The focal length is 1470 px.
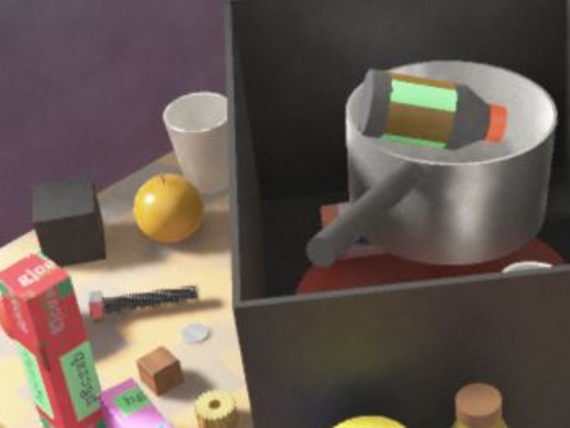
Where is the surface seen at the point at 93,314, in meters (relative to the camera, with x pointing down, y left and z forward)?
(0.088, 0.166, 1.283)

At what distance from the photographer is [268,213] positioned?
138.8cm

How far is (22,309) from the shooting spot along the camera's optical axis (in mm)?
1073

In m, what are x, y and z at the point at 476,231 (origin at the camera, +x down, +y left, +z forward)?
(0.013, -0.151, 1.162)

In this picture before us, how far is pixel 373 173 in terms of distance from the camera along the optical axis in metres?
1.167

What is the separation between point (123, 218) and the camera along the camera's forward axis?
55.57 inches

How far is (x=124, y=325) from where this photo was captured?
129.0cm

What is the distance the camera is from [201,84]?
1764mm

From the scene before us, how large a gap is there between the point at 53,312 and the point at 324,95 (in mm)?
374

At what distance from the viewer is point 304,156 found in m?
1.374

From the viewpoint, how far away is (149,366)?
1.207 metres

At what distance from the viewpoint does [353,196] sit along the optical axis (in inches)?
47.79

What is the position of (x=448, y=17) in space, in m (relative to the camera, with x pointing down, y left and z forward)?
(-0.171, -0.142, 1.290)
